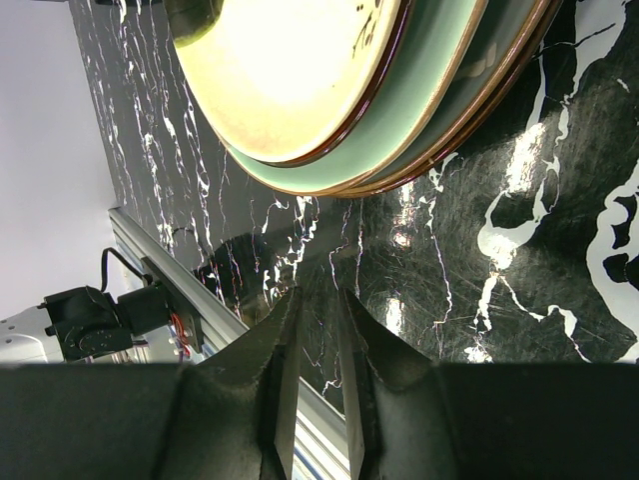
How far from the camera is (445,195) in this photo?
0.17 m

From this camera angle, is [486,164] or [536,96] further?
[486,164]

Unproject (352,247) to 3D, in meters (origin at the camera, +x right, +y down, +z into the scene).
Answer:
(0.017, 0.002, 0.227)

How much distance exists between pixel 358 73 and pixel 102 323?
490 millimetres

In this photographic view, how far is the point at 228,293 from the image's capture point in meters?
0.40

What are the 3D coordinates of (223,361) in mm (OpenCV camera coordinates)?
(-20, 24, 79)

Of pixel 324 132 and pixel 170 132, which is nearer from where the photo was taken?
pixel 324 132

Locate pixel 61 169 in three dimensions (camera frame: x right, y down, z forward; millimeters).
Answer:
(-465, -133, 687)

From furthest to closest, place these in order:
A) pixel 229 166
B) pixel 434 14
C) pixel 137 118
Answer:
pixel 137 118 → pixel 229 166 → pixel 434 14

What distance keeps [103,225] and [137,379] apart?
848 mm

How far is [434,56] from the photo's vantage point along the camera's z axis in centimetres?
10.3

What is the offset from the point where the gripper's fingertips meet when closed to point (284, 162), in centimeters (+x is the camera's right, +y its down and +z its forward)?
(-1.4, -5.2, 0.5)

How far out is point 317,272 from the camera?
26.4 centimetres

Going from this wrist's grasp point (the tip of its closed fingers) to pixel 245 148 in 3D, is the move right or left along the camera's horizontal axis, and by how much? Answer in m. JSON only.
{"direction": "left", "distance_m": 0.032}

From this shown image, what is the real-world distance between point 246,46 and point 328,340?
192mm

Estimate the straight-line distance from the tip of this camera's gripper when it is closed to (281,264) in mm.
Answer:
153

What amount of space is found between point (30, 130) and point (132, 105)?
310mm

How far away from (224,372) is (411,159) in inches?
3.60

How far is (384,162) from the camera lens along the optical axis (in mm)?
128

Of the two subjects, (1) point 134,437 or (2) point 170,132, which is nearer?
(1) point 134,437

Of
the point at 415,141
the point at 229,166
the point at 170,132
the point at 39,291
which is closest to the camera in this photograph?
the point at 415,141

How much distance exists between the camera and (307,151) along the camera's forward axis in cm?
14.0

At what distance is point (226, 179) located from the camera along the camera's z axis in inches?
12.90

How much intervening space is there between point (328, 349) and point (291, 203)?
10.8 centimetres

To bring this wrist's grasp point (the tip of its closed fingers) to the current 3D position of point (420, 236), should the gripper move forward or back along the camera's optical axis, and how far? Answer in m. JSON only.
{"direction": "forward", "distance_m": 0.037}

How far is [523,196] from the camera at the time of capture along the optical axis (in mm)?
143

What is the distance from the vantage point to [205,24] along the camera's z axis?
18.4cm
